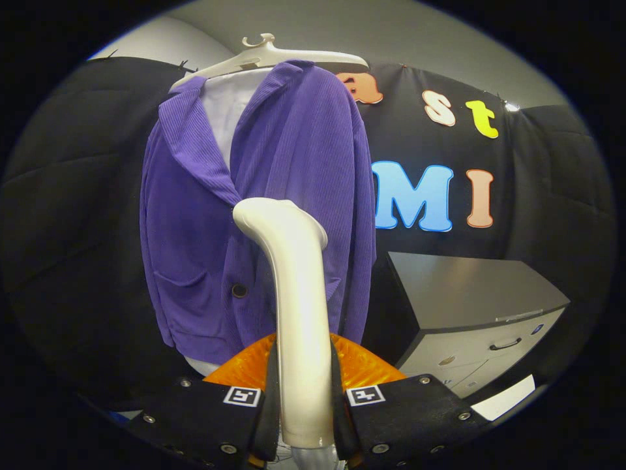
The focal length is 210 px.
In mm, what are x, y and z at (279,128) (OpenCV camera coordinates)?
(-40, -152, 232)

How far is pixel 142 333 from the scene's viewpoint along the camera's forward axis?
1.958 ft

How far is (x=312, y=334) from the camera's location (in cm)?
10.4

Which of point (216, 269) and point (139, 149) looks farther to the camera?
point (139, 149)

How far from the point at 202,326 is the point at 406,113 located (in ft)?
3.41

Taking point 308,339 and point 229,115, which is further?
point 229,115

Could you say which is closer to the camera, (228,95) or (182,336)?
(228,95)

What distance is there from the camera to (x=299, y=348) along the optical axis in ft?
0.32

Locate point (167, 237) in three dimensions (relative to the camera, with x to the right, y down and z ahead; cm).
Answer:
(-22.1, 0.3, 27.3)

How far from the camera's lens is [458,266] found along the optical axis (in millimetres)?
434

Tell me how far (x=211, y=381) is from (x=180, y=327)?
12.64 inches

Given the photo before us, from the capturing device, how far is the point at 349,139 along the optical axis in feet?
0.78

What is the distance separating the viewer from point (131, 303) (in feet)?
1.92

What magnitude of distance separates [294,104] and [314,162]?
9.2 centimetres

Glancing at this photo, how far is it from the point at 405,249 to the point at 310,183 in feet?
2.27

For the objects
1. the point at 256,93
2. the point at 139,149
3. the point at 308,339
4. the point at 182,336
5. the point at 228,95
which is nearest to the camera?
the point at 308,339

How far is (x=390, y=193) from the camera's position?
2.550 ft

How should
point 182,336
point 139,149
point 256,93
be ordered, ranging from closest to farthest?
1. point 256,93
2. point 182,336
3. point 139,149

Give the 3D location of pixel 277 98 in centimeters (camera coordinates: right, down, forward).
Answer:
(-4.3, -20.3, 22.2)

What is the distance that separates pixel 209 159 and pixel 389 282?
0.40 metres

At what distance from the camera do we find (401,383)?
0.06m

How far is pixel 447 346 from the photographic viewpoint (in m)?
0.25

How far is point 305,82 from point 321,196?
0.18 meters
